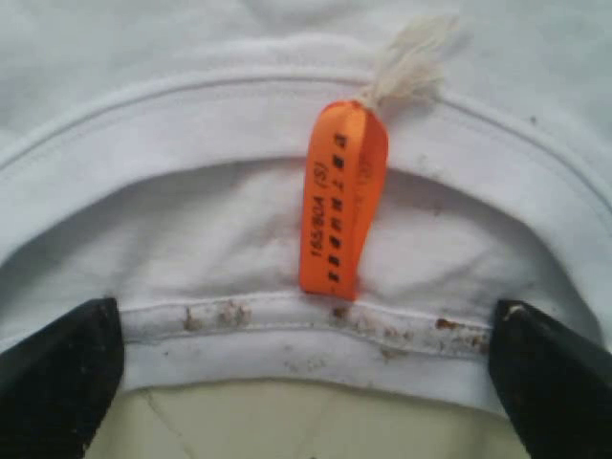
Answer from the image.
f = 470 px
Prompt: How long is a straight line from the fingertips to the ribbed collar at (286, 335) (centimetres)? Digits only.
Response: 0.9

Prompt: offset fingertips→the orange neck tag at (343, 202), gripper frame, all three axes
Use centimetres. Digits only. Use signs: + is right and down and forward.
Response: +0.7, -3.6, -0.2

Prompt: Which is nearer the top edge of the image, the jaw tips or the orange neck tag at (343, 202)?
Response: the orange neck tag at (343, 202)

